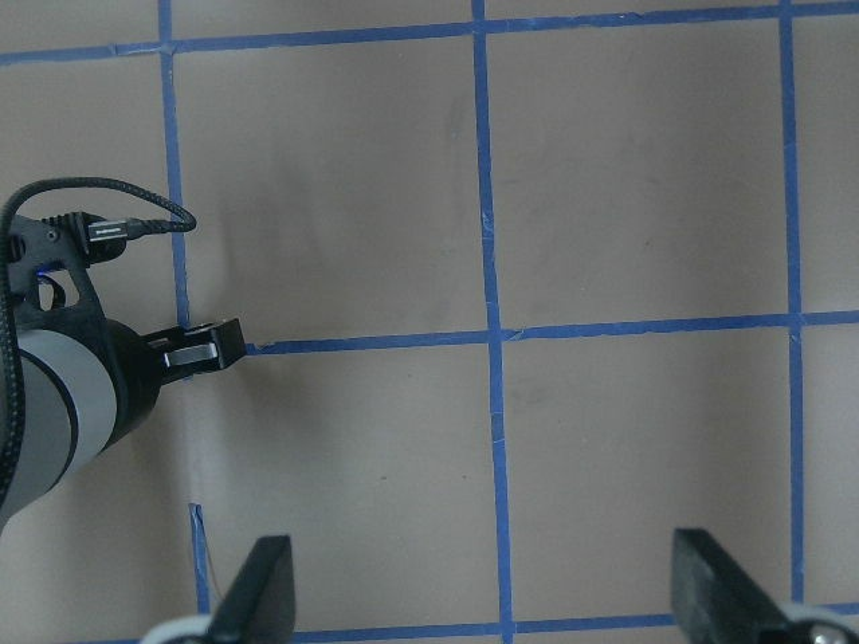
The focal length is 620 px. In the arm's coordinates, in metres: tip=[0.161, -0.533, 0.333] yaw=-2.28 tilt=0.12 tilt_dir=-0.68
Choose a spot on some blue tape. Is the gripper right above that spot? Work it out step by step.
Blue tape: at (197, 529)
Where the gripper would land: (451, 397)
Error right in the image ≈ -0.208 m
Error up in the image ≈ -0.103 m
Image right, in the arm's axes = (cos(yaw), sin(yaw)) = (cos(-2.28), sin(-2.28)) = (-0.651, -0.759)
Image up, in the arm's axes = (-sin(yaw), cos(yaw)) = (0.759, -0.651)
Move = error right × image right + error up × image up = -0.208 × (-0.651, -0.759) + (-0.103) × (0.759, -0.651) = (0.057, 0.225) m
Target = tip + move = (0.161, -0.533) + (0.057, 0.225) = (0.218, -0.308) m
Distance to move = √(0.057² + 0.225²) = 0.232 m
Lined up (within 0.02 m)? 0.232 ≥ 0.02, so no
